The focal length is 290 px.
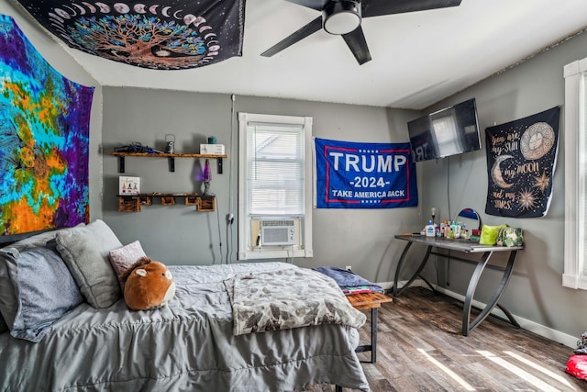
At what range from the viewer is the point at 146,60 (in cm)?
235

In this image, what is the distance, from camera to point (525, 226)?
2.66 m

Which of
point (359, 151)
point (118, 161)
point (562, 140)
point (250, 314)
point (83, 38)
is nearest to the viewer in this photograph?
point (250, 314)

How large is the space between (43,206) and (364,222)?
323cm

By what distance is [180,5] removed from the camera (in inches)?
66.5

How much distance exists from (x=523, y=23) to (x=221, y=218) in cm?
322

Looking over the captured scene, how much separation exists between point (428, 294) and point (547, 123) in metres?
2.27

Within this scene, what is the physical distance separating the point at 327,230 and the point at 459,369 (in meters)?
1.98

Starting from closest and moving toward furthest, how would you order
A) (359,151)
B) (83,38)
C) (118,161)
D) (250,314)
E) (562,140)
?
(250,314) → (83,38) → (562,140) → (118,161) → (359,151)

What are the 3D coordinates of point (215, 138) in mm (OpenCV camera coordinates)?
(-897, -669, 3348)

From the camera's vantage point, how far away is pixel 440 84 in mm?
3246

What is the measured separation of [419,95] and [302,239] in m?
2.27

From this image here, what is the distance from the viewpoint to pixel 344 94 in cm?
348

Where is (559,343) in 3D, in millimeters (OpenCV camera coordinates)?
(2169, 1202, 2355)

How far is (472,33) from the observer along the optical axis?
2.24 metres

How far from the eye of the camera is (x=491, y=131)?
297 cm

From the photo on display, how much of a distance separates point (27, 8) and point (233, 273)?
7.21 ft

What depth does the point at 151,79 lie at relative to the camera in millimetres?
3020

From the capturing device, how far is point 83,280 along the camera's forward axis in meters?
1.63

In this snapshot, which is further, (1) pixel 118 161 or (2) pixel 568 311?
(1) pixel 118 161

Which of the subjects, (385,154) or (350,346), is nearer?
(350,346)

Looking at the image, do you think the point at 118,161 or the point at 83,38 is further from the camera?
the point at 118,161

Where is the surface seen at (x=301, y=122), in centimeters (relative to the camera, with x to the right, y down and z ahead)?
(10, -92, 361)
